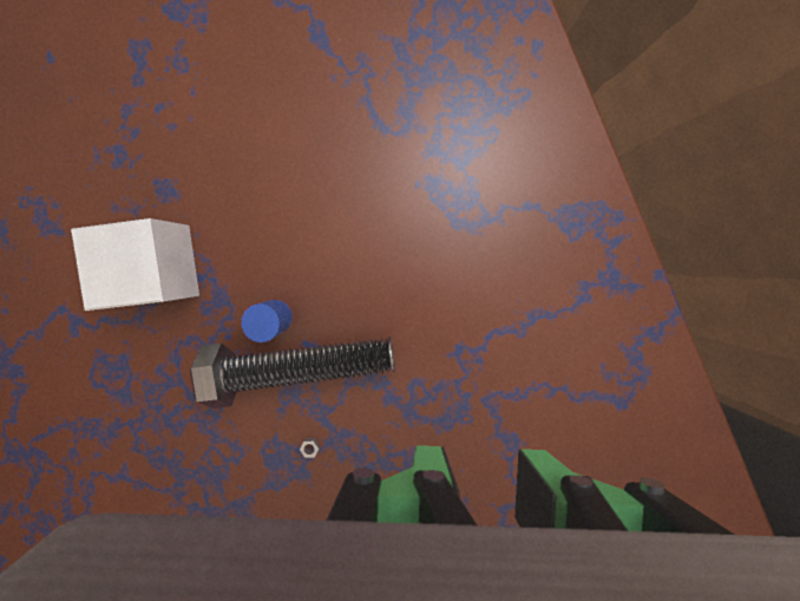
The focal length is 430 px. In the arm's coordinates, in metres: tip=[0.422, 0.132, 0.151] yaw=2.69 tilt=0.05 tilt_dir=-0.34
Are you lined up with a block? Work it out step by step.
Block: at (135, 263)
Spot straight below the gripper: (438, 365)
Gap right in the picture ≈ -0.154 m
Gap up in the picture ≈ 0.053 m
Picture right, in the arm's axes = (cos(yaw), sin(yaw)) = (cos(2.69), sin(2.69)) = (-0.900, 0.436)
Picture up, in the arm's axes = (-sin(yaw), cos(yaw)) = (-0.436, -0.900)
Move = gap right × picture right + gap up × picture up = -0.154 × (-0.900, 0.436) + 0.053 × (-0.436, -0.900) = (0.115, -0.115) m
Goal = tip + move = (0.422, 0.132) + (0.115, -0.115) = (0.537, 0.017) m
Distance to move = √(0.115² + (-0.115)²) = 0.163 m
Lined up (within 0.02 m)? 0.163 ≥ 0.02, so no
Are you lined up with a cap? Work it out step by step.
Cap: at (266, 320)
Spot straight below the gripper: (438, 365)
Gap right in the picture ≈ -0.092 m
Gap up in the picture ≈ 0.025 m
Picture right, in the arm's axes = (cos(yaw), sin(yaw)) = (cos(2.69), sin(2.69)) = (-0.900, 0.436)
Picture up, in the arm's axes = (-sin(yaw), cos(yaw)) = (-0.436, -0.900)
Move = gap right × picture right + gap up × picture up = -0.092 × (-0.900, 0.436) + 0.025 × (-0.436, -0.900) = (0.072, -0.063) m
Goal = tip + move = (0.422, 0.132) + (0.072, -0.063) = (0.494, 0.069) m
Distance to move = √(0.072² + (-0.063)²) = 0.096 m
Lined up (within 0.02 m)? 0.096 ≥ 0.02, so no
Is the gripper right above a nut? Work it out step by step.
Nut: at (308, 452)
Spot straight below the gripper: (438, 365)
Gap right in the picture ≈ -0.074 m
Gap up in the picture ≈ -0.055 m
Picture right, in the arm's axes = (cos(yaw), sin(yaw)) = (cos(2.69), sin(2.69)) = (-0.900, 0.436)
Picture up, in the arm's axes = (-sin(yaw), cos(yaw)) = (-0.436, -0.900)
Move = gap right × picture right + gap up × picture up = -0.074 × (-0.900, 0.436) + (-0.055) × (-0.436, -0.900) = (0.091, 0.017) m
Goal = tip + move = (0.422, 0.132) + (0.091, 0.017) = (0.513, 0.149) m
Distance to move = √(0.091² + 0.017²) = 0.093 m
Lined up (within 0.02 m)? 0.093 ≥ 0.02, so no
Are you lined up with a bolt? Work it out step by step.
Bolt: at (282, 367)
Spot straight below the gripper: (438, 365)
Gap right in the picture ≈ -0.084 m
Gap up in the picture ≈ 0.001 m
Picture right, in the arm's axes = (cos(yaw), sin(yaw)) = (cos(2.69), sin(2.69)) = (-0.900, 0.436)
Picture up, in the arm's axes = (-sin(yaw), cos(yaw)) = (-0.436, -0.900)
Move = gap right × picture right + gap up × picture up = -0.084 × (-0.900, 0.436) + 0.001 × (-0.436, -0.900) = (0.075, -0.038) m
Goal = tip + move = (0.422, 0.132) + (0.075, -0.038) = (0.497, 0.094) m
Distance to move = √(0.075² + (-0.038)²) = 0.084 m
Lined up (within 0.02 m)? 0.084 ≥ 0.02, so no
